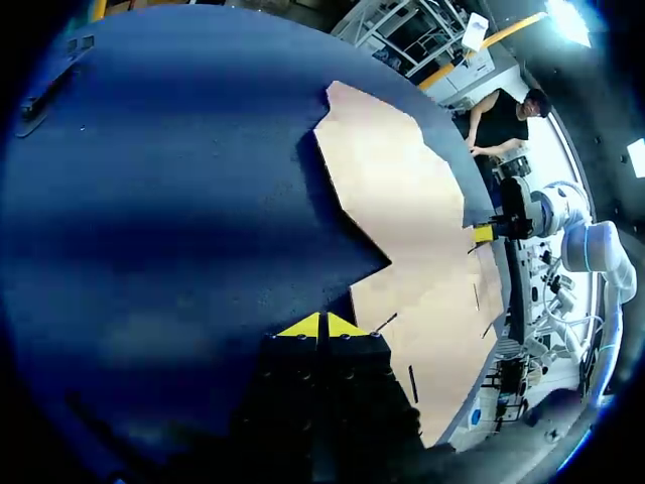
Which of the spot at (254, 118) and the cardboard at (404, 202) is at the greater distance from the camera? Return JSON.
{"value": "cardboard at (404, 202)"}
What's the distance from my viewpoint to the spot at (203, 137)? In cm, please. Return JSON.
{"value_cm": 9.8}
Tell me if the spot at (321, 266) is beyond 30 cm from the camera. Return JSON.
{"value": false}
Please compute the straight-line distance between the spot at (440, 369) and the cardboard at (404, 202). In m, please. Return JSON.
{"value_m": 0.170}
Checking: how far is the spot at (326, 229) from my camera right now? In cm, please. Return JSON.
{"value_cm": 12.7}
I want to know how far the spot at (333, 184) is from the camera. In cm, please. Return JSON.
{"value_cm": 13.7}
